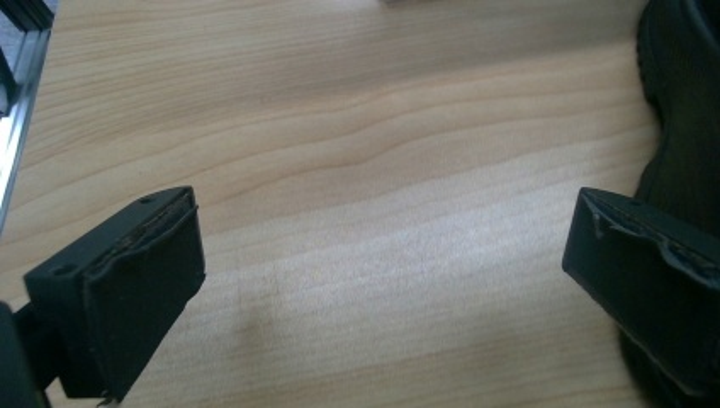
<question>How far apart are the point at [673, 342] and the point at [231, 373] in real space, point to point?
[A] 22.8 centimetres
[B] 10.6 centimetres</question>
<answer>B</answer>
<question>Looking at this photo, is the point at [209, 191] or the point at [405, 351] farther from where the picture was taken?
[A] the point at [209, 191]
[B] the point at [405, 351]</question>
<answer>A</answer>
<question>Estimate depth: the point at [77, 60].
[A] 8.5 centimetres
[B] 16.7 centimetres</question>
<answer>B</answer>
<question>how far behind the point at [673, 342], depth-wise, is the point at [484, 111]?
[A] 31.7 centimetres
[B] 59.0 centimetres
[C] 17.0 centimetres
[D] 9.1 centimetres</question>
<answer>D</answer>
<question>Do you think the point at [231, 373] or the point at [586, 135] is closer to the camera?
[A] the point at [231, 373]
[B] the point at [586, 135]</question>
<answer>A</answer>
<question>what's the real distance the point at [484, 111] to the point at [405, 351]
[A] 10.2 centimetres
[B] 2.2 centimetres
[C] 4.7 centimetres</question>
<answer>A</answer>
